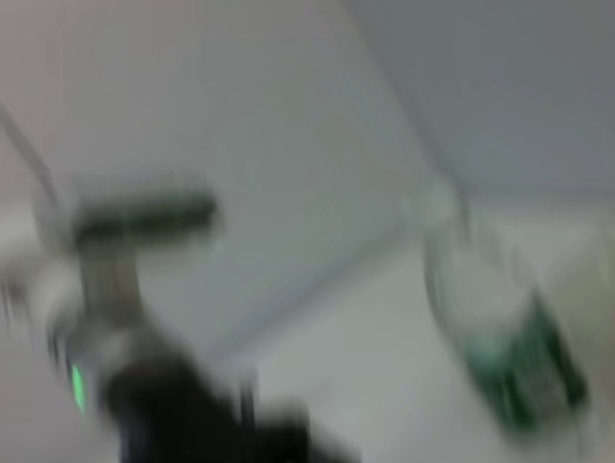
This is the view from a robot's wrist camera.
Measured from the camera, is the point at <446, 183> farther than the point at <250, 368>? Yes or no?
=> Yes.
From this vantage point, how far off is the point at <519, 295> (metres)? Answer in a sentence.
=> The depth of the point at <519, 295> is 0.456 m.
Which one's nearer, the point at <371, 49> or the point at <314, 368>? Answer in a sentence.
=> When the point at <371, 49> and the point at <314, 368> are compared by distance to the camera, the closer is the point at <314, 368>.
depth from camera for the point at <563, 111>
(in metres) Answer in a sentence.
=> In this image, the depth of the point at <563, 111> is roughly 0.765 m.
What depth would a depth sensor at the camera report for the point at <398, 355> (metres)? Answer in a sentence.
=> In camera coordinates, the point at <398, 355> has a depth of 0.648 m.
